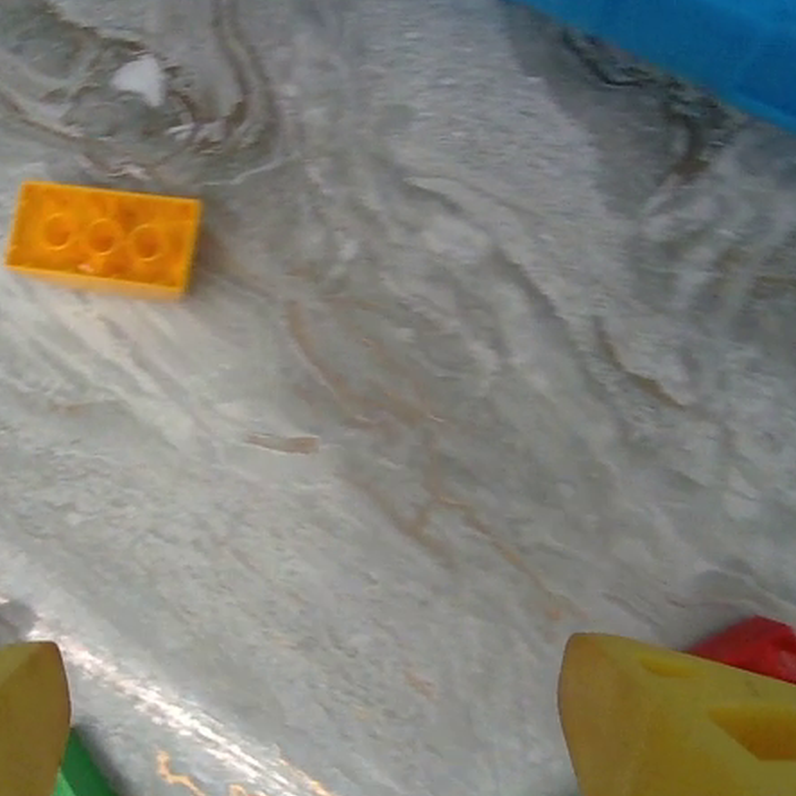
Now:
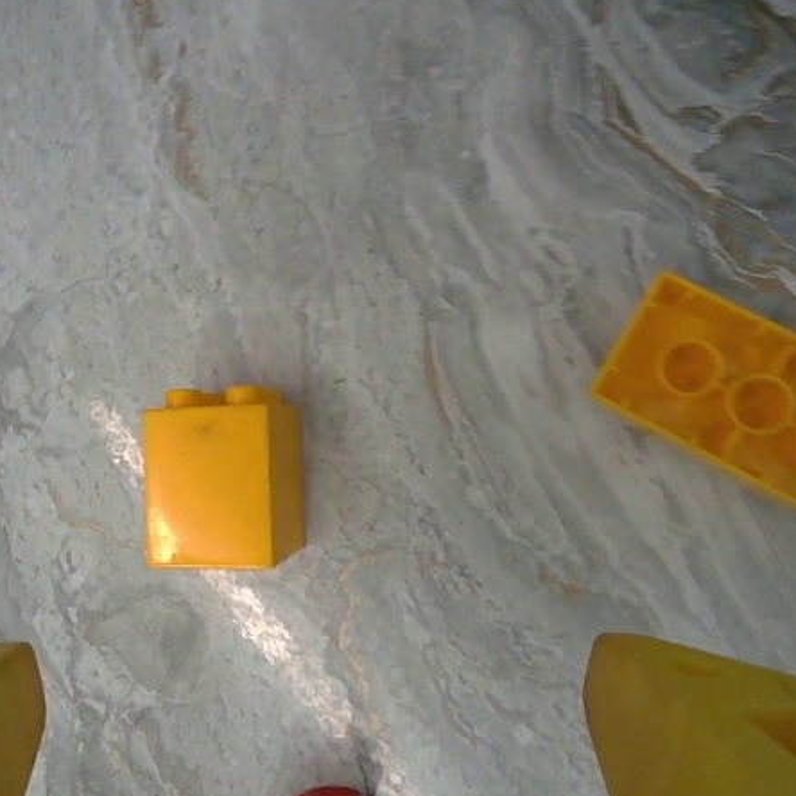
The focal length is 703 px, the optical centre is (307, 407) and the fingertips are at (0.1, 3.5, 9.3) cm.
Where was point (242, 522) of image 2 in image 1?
out of view
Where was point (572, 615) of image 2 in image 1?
[78, 424]
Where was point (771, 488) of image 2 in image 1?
[117, 280]
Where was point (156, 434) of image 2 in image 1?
out of view
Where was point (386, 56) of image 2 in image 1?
out of view
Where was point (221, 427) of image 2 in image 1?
out of view
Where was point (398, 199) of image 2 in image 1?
out of view
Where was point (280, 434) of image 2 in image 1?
out of view
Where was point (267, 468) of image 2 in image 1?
out of view
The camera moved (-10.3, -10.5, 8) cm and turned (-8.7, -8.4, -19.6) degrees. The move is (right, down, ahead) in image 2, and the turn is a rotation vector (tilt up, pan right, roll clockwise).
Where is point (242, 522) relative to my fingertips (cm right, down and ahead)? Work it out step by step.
In image 1: out of view, so can't triangulate
Depth ≈ 16.2 cm
Right of the camera = (x - centre x) * depth / focal length = (242 - 307) * 16.2 / 703 = -1.5 cm
Down from the camera = (y - centre y) * depth / focal length = (522 - 407) * 16.2 / 703 = 2.7 cm
Offset = (right, down, depth) - fingertips = (-1.5, 2.7, 16.2) - (0.1, 3.5, 9.3) = (-1.6, -0.8, 6.9) cm
Between the fingers? no
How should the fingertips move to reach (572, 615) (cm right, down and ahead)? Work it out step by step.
In image 1: (78, 424)
Lens distortion: small
With the camera's turn undone = (78, 424) rotated by (8.7, 8.4, 19.6) degrees = (209, 261)
Disparity in x = 209 - 572 = -363 px
Pixels from centre = 209 - 307 = -98 px
Depth = (focal length * move right - pixels from centre * move ahead) / disparity = (703 * (-10.3) - (-98) * 8) / (-363) = (-7240.9 - (-784)) / (-363) = -6456.9 / (-363) = 17.8 cm
Right of the camera = (x - centre x) * depth / focal length = (572 - 307) * 17.8 / 703 = 6.7 cm
Down from the camera = (y - centre y) * depth / focal length = (615 - 407) * 17.8 / 703 = 5.3 cm
Offset = (right, down, depth) - fingertips = (6.7, 5.3, 17.8) - (0.1, 3.5, 9.3) = (6.6, 1.8, 8.5) cm
Between the fingers? no
